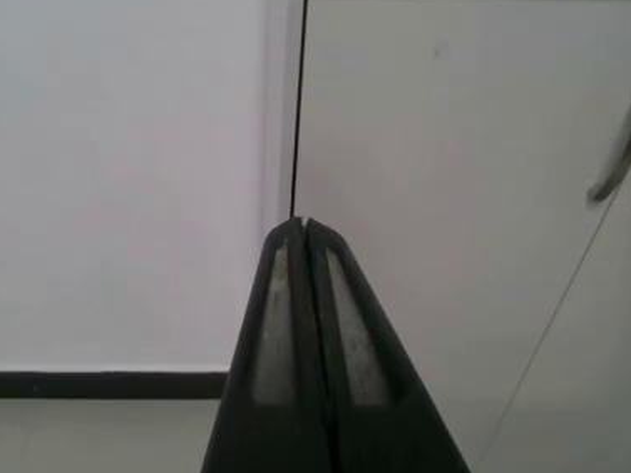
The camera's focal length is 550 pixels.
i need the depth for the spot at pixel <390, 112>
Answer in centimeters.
about 33.6 cm
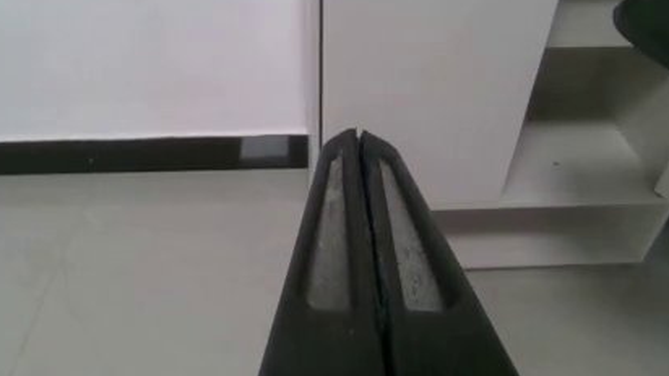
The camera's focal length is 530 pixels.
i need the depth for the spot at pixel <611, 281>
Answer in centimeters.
about 76.8 cm
